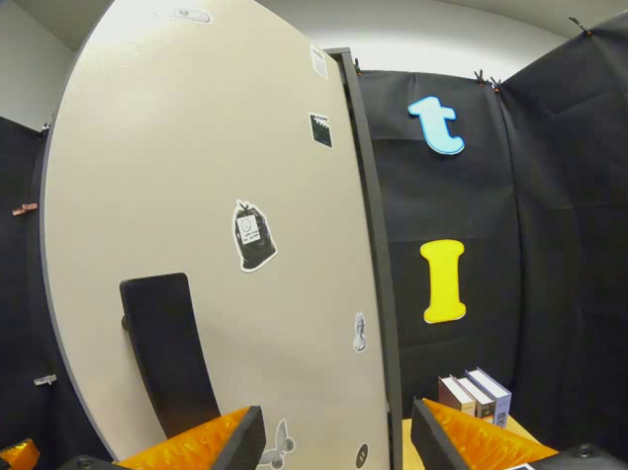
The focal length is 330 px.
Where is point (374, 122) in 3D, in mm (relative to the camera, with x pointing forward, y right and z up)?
(954, 189, 414)

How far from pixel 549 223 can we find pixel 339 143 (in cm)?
83.1

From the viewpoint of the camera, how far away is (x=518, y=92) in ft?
2.782

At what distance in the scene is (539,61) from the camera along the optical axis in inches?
26.54

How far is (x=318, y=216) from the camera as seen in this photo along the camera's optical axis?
0.297 m

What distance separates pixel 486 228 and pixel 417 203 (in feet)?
0.850

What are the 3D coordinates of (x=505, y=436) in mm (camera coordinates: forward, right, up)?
(77, 70, -81)

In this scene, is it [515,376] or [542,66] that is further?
[515,376]

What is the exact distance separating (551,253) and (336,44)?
1173 millimetres

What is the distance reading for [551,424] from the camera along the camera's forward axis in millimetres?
670

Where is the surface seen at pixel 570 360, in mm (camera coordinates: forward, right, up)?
(666, 793, -418)

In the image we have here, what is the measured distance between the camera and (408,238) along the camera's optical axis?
93.8 centimetres

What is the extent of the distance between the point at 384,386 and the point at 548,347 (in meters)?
0.804

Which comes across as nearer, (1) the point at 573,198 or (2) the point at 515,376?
(1) the point at 573,198

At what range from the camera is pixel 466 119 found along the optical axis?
975mm

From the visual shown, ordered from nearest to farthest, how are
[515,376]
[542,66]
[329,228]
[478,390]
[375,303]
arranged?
[329,228]
[375,303]
[478,390]
[542,66]
[515,376]

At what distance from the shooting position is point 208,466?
3.02 inches

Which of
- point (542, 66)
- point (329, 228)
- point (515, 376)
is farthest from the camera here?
point (515, 376)

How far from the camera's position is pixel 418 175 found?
37.35 inches

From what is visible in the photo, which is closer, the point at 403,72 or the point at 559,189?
the point at 559,189

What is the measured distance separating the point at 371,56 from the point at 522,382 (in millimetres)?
1514

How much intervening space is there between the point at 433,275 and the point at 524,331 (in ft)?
1.414

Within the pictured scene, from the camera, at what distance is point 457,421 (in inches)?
3.93
